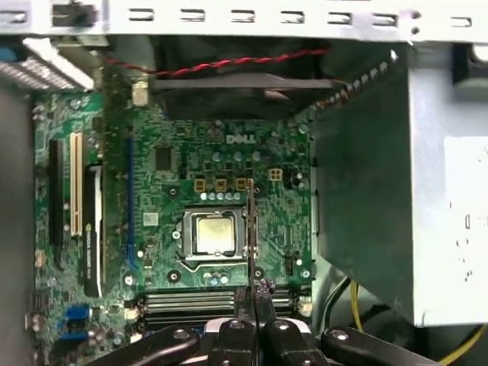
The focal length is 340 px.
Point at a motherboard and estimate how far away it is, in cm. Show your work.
Position in the image: (141, 197)
Edges: (36, 218), (311, 223)
Size in the image = sqrt((311 - 36)^2 + (223 - 218)^2) = 275 px
Real size: about 24.3 cm
Depth = focal length * real size / size in the image = 340 * 24.3 / 275 = 30.0 cm
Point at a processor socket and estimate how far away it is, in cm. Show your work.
Position in the image: (212, 231)
Edges: (182, 234), (244, 234)
Size in the image = 244 - 182 = 62 px
Real size: about 5.5 cm
Depth = focal length * real size / size in the image = 340 * 5.5 / 62 = 30.2 cm
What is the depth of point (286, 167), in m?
0.307
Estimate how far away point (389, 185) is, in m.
0.188
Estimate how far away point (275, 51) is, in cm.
15.9
